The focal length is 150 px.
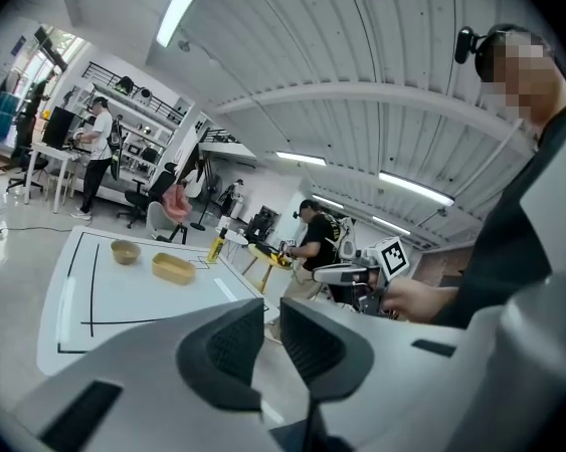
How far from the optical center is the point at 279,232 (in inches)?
195.77

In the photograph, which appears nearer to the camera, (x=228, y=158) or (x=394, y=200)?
(x=394, y=200)

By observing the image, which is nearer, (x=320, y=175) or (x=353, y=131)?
(x=353, y=131)

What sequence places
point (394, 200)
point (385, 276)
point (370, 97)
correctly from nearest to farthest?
point (385, 276) → point (370, 97) → point (394, 200)

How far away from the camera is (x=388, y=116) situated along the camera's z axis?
4.807 ft

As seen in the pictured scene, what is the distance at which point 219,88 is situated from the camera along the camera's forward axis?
2170 mm

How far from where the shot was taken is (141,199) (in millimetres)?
1834

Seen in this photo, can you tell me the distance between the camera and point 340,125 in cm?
208.6

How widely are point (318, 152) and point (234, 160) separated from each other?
11.447ft

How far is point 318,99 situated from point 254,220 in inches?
124.51

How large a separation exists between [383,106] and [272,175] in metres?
4.04

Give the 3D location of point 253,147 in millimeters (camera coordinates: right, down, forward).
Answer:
(-849, -2379, 4194)

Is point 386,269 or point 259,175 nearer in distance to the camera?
point 386,269

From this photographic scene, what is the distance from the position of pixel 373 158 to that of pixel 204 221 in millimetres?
4419

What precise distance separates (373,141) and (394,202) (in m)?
2.24

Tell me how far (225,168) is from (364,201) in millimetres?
5091

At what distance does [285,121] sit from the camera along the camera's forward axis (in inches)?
102.48

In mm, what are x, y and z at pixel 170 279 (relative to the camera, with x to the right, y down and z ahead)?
(-410, 201, 456)

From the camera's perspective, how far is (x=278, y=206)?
4.93 meters

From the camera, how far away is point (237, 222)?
5.12m

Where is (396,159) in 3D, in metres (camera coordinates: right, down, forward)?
(1.907, -1.099, 2.114)

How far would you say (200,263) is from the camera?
0.70 meters

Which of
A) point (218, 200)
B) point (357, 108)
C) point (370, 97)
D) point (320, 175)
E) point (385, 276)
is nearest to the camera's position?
point (385, 276)
